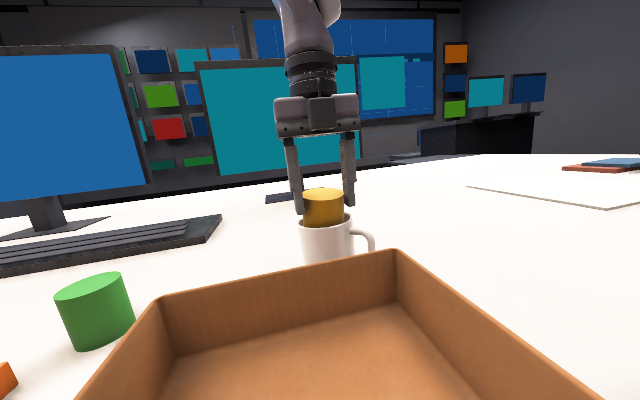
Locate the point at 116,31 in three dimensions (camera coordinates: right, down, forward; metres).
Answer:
(-3.706, -3.069, 4.131)

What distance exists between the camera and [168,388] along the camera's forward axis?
206mm

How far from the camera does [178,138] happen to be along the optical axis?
186.60 inches

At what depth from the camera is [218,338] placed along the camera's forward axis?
0.783 feet

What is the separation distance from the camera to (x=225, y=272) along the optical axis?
0.42 metres

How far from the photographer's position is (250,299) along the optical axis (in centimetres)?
23.8

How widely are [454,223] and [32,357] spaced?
71.0 cm

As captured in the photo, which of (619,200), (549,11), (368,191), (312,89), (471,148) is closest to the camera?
(312,89)

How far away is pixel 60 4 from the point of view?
3.96 meters

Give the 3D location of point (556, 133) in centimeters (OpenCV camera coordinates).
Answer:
(449.1, -126.3, 430.8)

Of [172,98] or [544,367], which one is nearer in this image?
[544,367]

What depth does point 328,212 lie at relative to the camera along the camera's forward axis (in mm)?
325

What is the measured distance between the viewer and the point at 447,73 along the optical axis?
17.986ft

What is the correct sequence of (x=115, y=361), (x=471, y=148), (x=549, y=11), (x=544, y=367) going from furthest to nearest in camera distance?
(x=549, y=11), (x=471, y=148), (x=115, y=361), (x=544, y=367)

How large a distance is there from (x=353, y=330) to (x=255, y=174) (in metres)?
5.24

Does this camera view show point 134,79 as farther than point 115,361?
Yes

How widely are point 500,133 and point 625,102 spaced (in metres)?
2.34

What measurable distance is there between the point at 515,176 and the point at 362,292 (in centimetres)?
104.7

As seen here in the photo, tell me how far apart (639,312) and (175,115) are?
556.3 centimetres

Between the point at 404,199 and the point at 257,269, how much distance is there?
1.841ft

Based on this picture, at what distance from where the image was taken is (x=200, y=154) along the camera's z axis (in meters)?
4.70

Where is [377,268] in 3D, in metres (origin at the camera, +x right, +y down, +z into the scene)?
(0.067, 0.080, 0.264)

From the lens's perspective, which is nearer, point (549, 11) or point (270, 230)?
point (270, 230)
